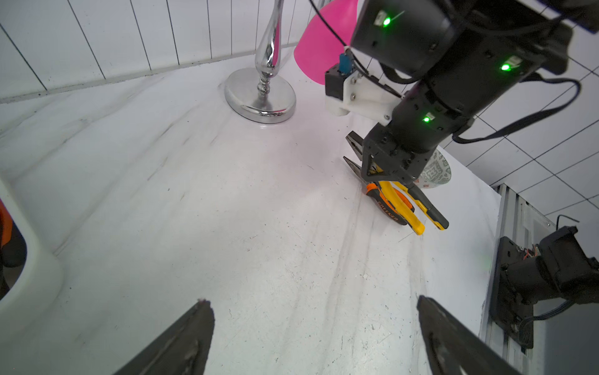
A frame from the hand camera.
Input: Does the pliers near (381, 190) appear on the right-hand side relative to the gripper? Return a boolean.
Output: True
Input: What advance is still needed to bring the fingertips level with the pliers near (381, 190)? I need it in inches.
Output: 10.0
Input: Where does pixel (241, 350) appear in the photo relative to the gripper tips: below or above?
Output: Below
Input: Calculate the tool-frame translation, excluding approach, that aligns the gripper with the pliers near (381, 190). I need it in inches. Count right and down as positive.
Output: (4.8, 3.0)
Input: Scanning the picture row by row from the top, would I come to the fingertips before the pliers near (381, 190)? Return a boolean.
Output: False
